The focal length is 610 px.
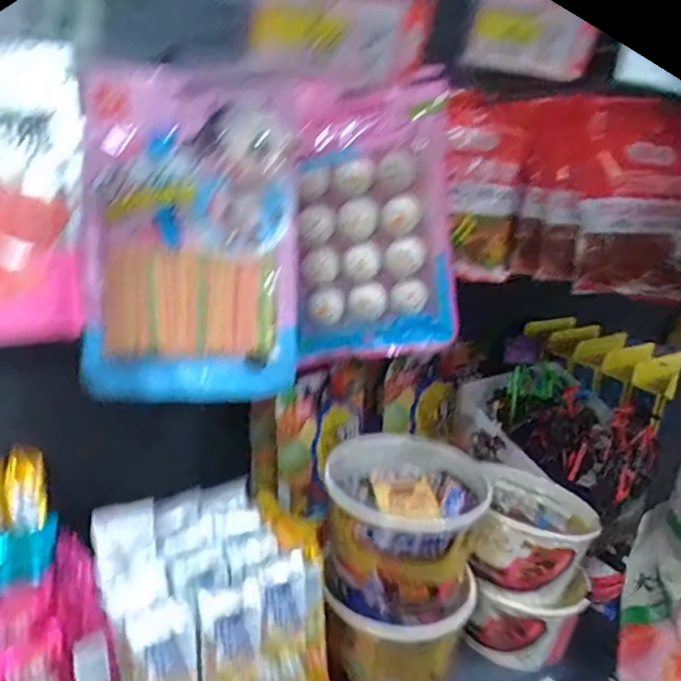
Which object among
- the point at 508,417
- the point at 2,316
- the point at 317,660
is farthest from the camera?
the point at 508,417

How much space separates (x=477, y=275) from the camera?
631mm

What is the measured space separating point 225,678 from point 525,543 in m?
0.305

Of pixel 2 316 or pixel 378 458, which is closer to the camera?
pixel 2 316

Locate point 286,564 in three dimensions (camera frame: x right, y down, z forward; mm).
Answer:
(-39, 164, 446)

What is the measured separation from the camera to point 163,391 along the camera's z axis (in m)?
0.524

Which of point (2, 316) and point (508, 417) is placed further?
point (508, 417)

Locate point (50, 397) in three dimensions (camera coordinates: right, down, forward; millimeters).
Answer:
(-348, 69, 732)

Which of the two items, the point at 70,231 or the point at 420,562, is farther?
the point at 420,562

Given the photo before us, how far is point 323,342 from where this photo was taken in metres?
0.644

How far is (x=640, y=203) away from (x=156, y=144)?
415 mm

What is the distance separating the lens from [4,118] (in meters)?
0.407

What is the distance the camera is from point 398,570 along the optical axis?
0.510 m

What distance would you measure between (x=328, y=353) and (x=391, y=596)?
0.247 meters

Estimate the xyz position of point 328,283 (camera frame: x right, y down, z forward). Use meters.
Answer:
(-0.012, -0.057, 0.609)

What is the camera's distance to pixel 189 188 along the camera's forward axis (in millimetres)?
508

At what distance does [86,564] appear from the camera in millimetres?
433

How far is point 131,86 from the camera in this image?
502 mm

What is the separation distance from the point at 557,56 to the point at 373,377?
17.27 inches

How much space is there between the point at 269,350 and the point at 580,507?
37.9 cm

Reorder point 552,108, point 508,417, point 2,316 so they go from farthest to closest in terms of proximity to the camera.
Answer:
point 508,417 > point 552,108 > point 2,316

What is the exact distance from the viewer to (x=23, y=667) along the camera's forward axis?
0.362m

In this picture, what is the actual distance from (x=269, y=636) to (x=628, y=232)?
45.7 cm
